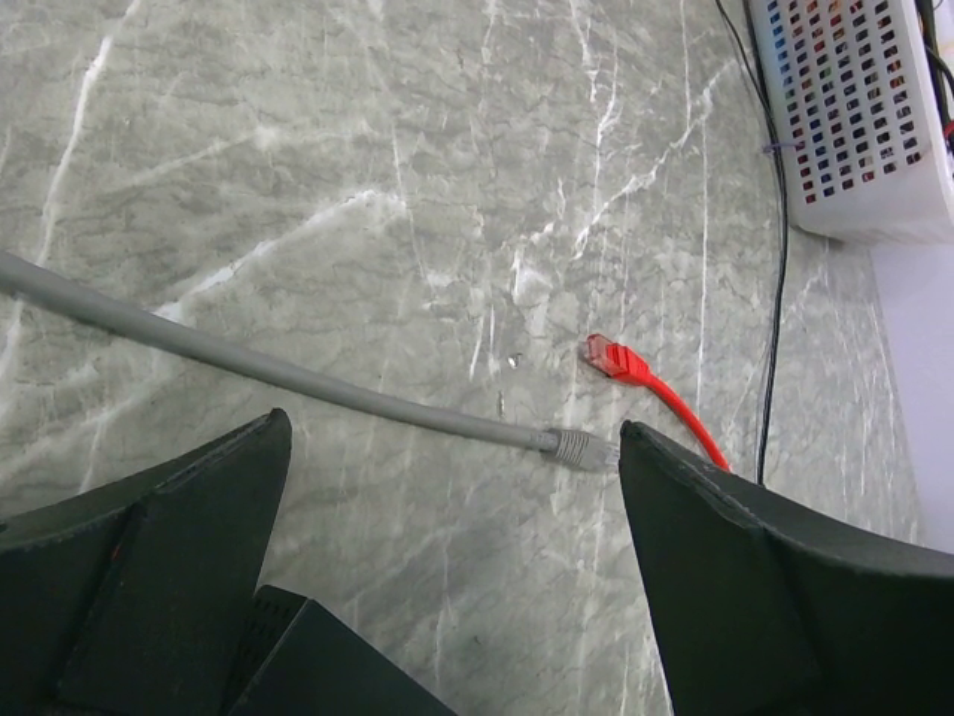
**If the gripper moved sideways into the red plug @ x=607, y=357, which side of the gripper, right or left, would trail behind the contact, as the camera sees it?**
left

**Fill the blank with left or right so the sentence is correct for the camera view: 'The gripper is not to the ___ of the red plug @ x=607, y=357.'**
right

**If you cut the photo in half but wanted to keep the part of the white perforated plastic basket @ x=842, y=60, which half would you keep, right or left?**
right

